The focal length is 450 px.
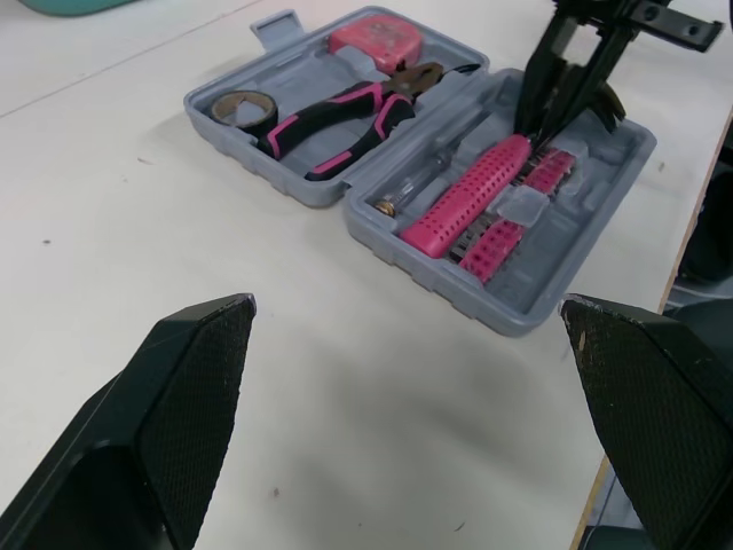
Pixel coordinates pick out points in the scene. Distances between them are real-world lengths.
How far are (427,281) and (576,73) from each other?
0.149 m

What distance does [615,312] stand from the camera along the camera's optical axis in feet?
0.279

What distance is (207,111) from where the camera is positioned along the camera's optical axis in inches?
11.29

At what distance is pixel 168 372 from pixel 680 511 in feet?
0.255

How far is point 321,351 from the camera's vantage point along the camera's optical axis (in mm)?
210

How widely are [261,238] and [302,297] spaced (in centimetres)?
4.4

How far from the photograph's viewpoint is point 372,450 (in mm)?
187

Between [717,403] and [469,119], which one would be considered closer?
[717,403]

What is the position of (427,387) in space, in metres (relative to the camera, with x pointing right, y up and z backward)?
(0.027, -0.051, -0.205)

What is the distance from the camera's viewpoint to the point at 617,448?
0.082m

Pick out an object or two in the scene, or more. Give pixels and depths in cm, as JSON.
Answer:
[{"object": "pink bit holder", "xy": [510, 227], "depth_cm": 24.4}, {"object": "tape measure", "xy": [372, 37], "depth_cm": 34.1}, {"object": "tape roll", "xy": [242, 109], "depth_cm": 29.0}, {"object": "open tool case", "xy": [459, 305], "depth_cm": 22.4}, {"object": "pliers", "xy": [331, 114], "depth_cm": 29.1}]

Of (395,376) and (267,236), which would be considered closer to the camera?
(395,376)

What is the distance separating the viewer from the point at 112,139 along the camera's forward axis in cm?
28.1

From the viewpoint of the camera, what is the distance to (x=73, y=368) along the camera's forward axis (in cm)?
19.6

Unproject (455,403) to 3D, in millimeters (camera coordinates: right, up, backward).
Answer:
(39, -58, -202)

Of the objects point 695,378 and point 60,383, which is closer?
point 695,378

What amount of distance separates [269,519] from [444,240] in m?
0.150

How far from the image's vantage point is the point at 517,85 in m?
0.328
